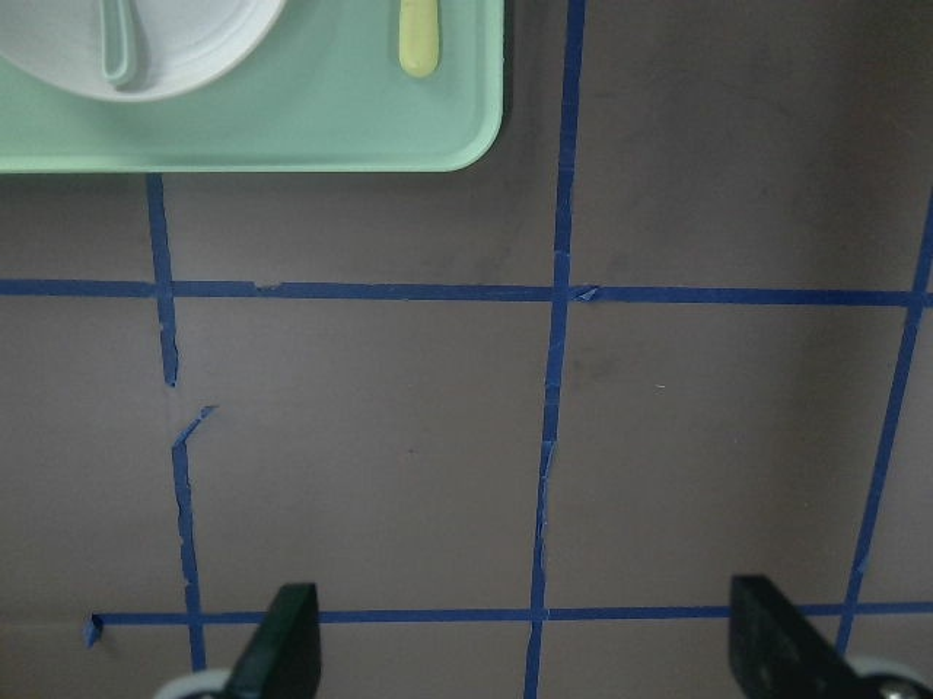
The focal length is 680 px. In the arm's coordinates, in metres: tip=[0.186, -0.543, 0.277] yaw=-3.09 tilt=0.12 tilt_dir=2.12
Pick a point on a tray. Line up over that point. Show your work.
Tray: at (322, 101)
Spot straight below the gripper: (465, 351)
Offset right in the image ≈ -0.077 m
Offset up in the image ≈ 0.151 m
Image right, in the arm's axes = (cos(yaw), sin(yaw)) = (cos(-3.09), sin(-3.09)) = (-0.999, -0.052)
Image up, in the arm's axes = (-sin(yaw), cos(yaw)) = (0.052, -0.999)
Move = offset right × image right + offset up × image up = -0.077 × (-0.999, -0.052) + 0.151 × (0.052, -0.999) = (0.085, -0.147) m
New position = tip + move = (0.186, -0.543) + (0.085, -0.147) = (0.271, -0.690) m
Distance to move = √(0.085² + (-0.147)²) = 0.170 m
Lined up already (within 0.02 m)? 0.170 ≥ 0.02, so no
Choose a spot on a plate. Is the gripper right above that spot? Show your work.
Plate: at (193, 42)
Spot straight below the gripper: (465, 351)
Offset right in the image ≈ -0.144 m
Offset up in the image ≈ 0.182 m
Image right, in the arm's axes = (cos(yaw), sin(yaw)) = (cos(-3.09), sin(-3.09)) = (-0.999, -0.052)
Image up, in the arm's axes = (-sin(yaw), cos(yaw)) = (0.052, -0.999)
Move = offset right × image right + offset up × image up = -0.144 × (-0.999, -0.052) + 0.182 × (0.052, -0.999) = (0.153, -0.174) m
New position = tip + move = (0.186, -0.543) + (0.153, -0.174) = (0.339, -0.717) m
Distance to move = √(0.153² + (-0.174)²) = 0.232 m
Lined up (within 0.02 m)? 0.232 ≥ 0.02, so no
